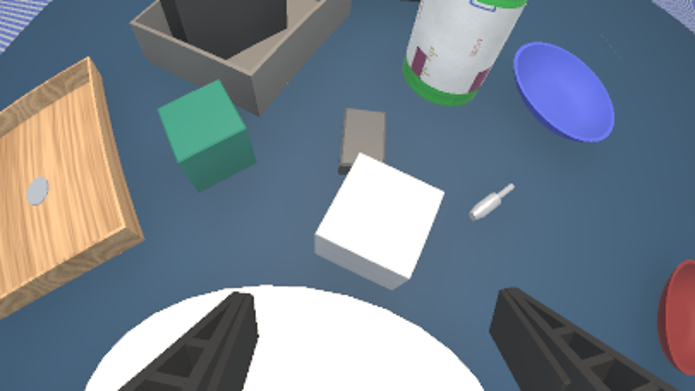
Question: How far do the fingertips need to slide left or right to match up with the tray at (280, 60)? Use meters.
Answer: 0.049 to the left

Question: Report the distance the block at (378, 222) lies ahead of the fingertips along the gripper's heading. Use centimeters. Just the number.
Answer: 8.2

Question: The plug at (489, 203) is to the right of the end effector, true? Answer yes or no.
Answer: Yes

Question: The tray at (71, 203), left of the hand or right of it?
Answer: left

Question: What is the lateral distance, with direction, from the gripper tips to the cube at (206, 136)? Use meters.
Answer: 0.081 to the left

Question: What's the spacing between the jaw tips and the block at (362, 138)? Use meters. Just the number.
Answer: 0.144

